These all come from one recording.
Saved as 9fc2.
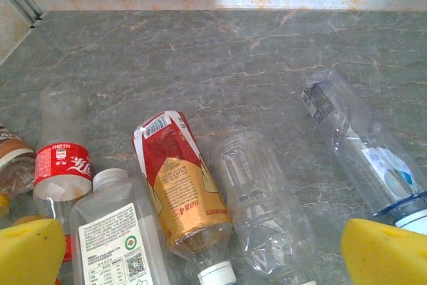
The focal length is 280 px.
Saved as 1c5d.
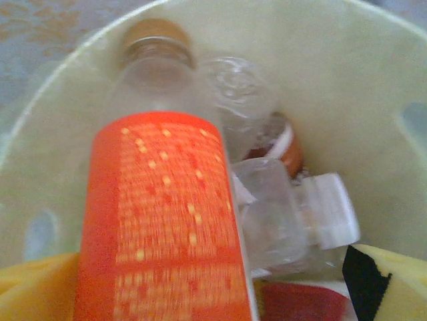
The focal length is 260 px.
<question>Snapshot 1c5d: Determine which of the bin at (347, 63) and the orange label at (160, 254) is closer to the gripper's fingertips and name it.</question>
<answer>orange label</answer>
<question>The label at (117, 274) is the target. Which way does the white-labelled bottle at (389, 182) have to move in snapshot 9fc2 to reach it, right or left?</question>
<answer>left</answer>
